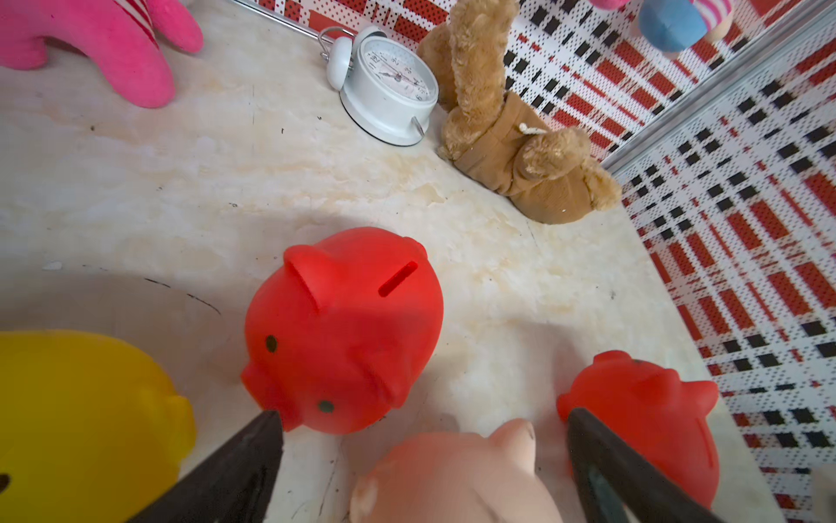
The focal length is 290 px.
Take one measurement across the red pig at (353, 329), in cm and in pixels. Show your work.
True size ≈ 9.8 cm
Endpoints: (245, 322), (438, 336)
Size in the image = √((438 − 245)² + (336 − 322)²) = 194 px
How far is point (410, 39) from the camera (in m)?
0.47
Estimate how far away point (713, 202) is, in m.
0.59
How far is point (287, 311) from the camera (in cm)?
13.2
